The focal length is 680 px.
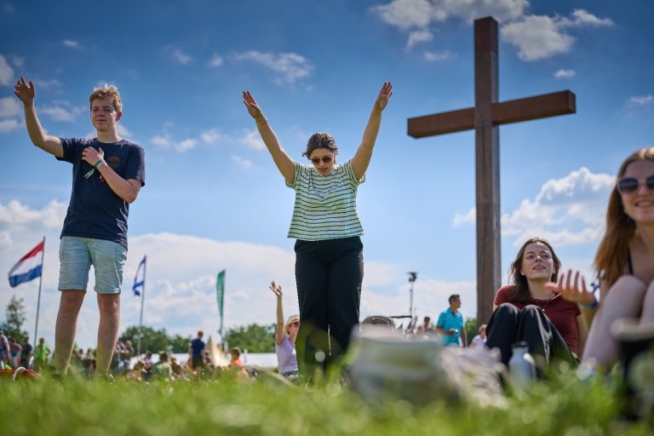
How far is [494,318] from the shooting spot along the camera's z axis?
3.34 m

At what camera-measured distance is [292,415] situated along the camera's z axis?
181 centimetres

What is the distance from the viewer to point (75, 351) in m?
19.6

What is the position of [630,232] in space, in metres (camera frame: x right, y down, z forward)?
(1.34, 0.06, 3.00)

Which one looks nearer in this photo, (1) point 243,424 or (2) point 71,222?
(1) point 243,424

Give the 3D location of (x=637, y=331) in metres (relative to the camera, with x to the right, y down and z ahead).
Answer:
(0.94, 0.34, 2.06)

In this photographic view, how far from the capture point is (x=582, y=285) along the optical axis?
9.89 feet

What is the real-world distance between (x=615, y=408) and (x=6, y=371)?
3.49 m

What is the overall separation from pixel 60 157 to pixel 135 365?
34.7ft

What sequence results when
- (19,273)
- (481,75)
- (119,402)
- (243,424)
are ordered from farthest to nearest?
1. (19,273)
2. (481,75)
3. (119,402)
4. (243,424)

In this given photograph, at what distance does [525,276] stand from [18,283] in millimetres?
21844

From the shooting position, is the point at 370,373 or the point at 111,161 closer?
the point at 370,373

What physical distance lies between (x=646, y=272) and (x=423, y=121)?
7337 mm

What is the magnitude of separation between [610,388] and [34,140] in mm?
4385

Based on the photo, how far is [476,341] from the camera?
1030 cm

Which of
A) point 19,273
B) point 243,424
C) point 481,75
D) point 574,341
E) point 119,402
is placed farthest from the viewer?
point 19,273

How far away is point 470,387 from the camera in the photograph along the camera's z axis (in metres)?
2.15

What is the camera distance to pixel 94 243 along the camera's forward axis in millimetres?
4809

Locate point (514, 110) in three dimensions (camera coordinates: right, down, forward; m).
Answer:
(2.58, -1.48, 9.38)

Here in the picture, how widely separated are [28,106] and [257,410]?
4092 mm

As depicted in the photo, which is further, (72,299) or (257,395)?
(72,299)

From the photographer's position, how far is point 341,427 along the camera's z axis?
1750mm

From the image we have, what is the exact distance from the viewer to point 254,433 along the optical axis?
1659 millimetres
